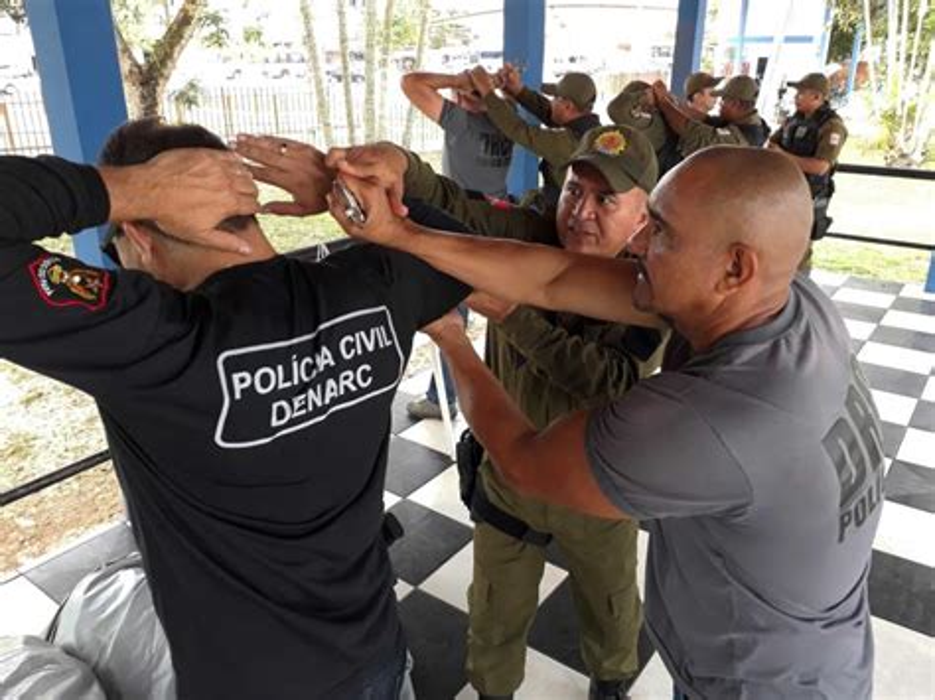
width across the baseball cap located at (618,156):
0.2m
